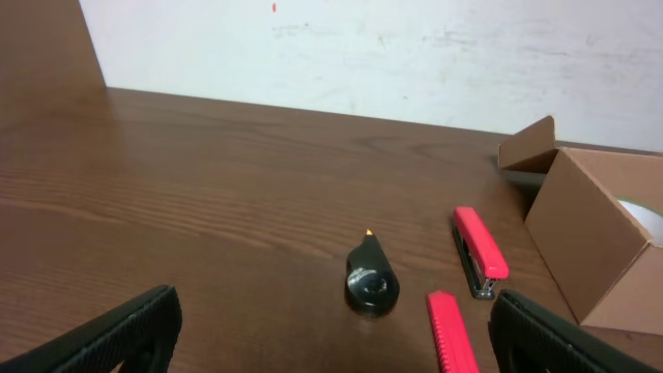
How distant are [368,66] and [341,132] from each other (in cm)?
12.1

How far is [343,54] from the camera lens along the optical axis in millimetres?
561

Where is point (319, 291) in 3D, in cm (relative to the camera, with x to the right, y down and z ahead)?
(-1.2, 9.2, 29.5)

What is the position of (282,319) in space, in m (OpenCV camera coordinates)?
(-0.041, 0.107, 0.271)

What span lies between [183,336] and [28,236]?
0.692 ft

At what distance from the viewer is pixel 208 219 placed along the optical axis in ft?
1.196

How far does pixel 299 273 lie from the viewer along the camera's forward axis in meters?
0.311

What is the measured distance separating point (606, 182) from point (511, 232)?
10.8cm

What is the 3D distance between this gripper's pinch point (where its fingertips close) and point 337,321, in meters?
0.192

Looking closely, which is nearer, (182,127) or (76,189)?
(76,189)

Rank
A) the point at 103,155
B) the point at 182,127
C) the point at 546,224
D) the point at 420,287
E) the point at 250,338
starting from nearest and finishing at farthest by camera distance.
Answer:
the point at 250,338, the point at 420,287, the point at 546,224, the point at 103,155, the point at 182,127

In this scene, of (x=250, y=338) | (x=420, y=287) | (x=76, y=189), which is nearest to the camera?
(x=250, y=338)

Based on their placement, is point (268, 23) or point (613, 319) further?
point (268, 23)

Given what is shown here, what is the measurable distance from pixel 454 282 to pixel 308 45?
0.439m

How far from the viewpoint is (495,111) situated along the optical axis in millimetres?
572

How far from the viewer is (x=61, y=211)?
36.0 centimetres

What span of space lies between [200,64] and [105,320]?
0.627m

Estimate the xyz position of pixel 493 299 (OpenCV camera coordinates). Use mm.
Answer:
(143, 101, 298)

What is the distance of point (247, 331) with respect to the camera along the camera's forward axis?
260 mm

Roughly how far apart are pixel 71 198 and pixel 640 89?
0.803m

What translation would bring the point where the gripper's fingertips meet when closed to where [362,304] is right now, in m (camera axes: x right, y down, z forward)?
(0.024, 0.061, 0.177)

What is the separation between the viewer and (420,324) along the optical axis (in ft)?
0.897

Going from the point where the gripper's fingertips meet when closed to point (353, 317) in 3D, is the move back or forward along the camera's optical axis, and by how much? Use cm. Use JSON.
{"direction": "forward", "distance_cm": 18.1}

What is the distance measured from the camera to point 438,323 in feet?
0.852

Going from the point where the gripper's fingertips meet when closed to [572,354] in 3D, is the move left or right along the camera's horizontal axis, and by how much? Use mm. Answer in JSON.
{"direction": "right", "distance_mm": 47}

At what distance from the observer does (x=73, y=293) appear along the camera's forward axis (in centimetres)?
27.8

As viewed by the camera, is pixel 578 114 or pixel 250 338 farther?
pixel 578 114
